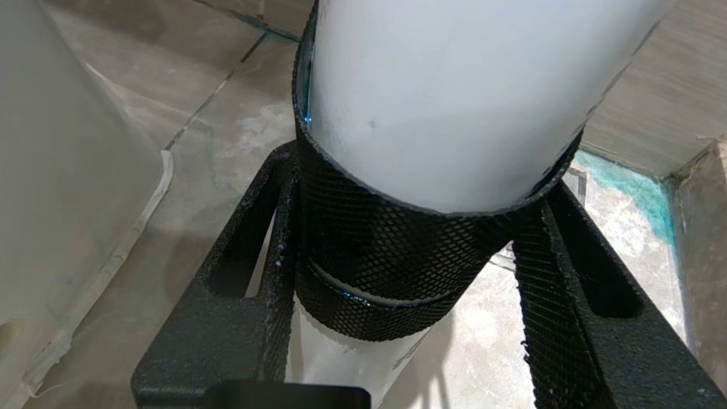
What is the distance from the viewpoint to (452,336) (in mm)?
276

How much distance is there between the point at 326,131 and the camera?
8.0 cm

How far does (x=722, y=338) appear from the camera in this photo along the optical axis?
0.28m

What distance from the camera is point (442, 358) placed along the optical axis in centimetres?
26.7

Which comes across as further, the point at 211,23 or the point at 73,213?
the point at 211,23

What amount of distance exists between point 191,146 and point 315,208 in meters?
0.25

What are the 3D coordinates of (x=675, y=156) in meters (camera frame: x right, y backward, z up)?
(0.229, -0.354, 0.035)

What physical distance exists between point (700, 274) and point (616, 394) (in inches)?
11.81

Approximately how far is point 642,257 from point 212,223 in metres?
0.28

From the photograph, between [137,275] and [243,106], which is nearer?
[137,275]

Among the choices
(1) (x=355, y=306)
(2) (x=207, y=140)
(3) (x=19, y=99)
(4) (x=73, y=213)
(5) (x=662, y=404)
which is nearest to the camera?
(5) (x=662, y=404)

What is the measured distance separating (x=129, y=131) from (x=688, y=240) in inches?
14.10

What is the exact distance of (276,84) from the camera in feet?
1.20

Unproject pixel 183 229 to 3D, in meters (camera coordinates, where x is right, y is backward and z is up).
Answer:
(-0.105, -0.283, -0.014)

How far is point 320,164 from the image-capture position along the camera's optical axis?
0.275 feet

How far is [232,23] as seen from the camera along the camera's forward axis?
39.9 centimetres

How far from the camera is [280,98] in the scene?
14.17 inches

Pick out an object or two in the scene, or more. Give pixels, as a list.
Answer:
- white container [463,62]
